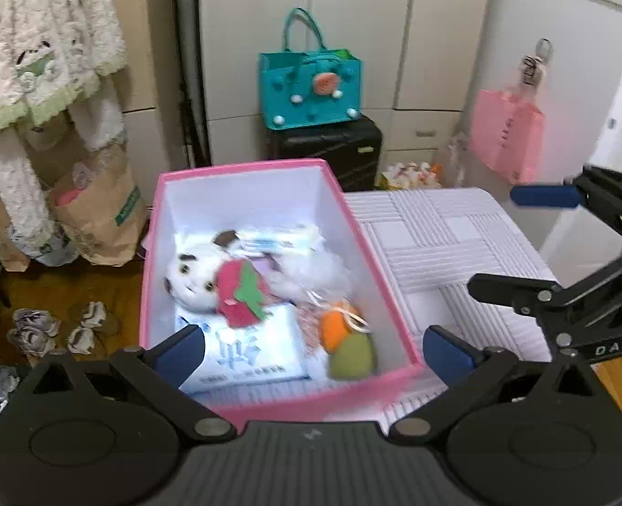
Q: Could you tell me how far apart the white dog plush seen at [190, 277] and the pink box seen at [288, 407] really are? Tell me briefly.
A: They're about 17.1 centimetres apart.
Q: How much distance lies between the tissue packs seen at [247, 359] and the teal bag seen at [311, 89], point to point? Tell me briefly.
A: Close to 80.1 centimetres.
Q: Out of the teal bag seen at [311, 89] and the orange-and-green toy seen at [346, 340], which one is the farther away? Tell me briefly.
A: The more distant is the teal bag.
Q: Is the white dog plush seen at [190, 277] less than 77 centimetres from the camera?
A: yes
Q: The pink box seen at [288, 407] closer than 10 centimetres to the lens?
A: no
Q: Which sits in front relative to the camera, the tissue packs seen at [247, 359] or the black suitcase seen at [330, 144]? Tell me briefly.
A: The tissue packs.
